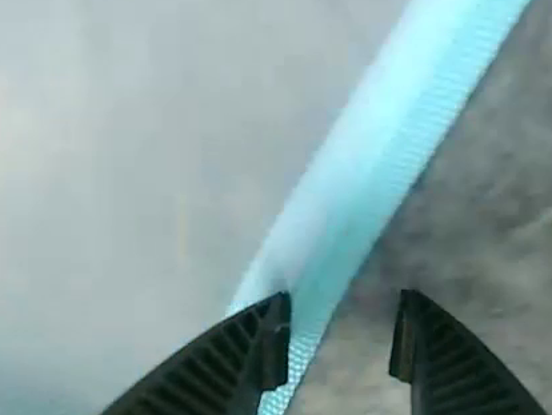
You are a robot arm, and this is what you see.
Operator: Is the camera closer to the spot at pixel [190, 371] than to the spot at pixel [7, 315]?
Robot: yes
Operator: Is the camera more than 20 cm away from the spot at pixel [76, 371]?
Robot: no
Operator: what is distance of the spot at pixel [522, 30] to the camera
Use centimetres. A rough figure will do.
Robot: 10
